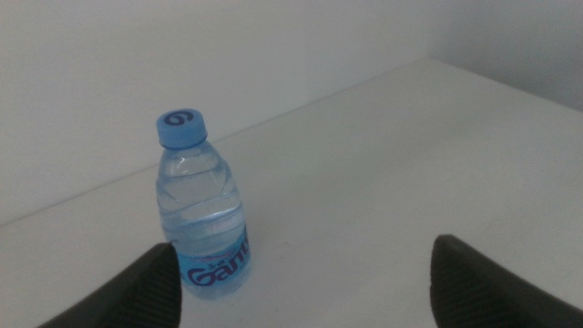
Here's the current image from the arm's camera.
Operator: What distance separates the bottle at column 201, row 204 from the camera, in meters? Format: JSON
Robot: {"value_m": 0.288}
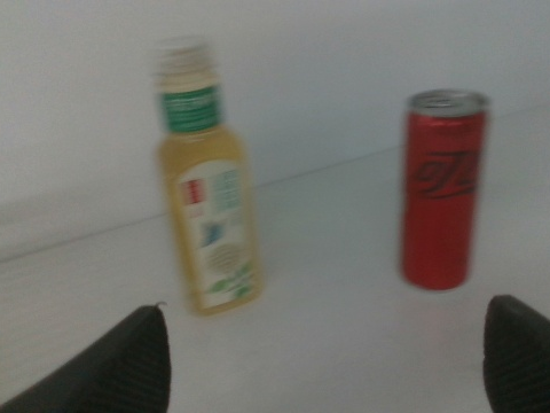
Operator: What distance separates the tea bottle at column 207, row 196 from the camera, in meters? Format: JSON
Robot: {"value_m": 0.373}
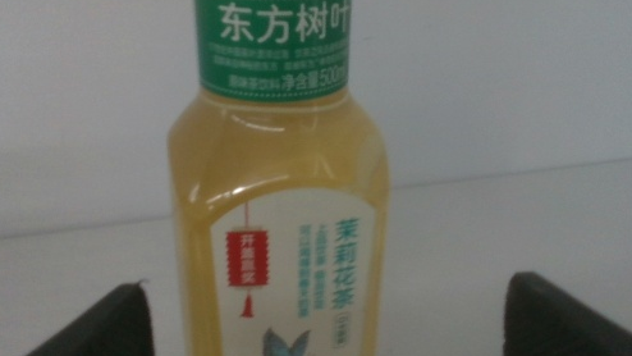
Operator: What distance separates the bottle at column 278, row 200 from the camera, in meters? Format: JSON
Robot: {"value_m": 0.144}
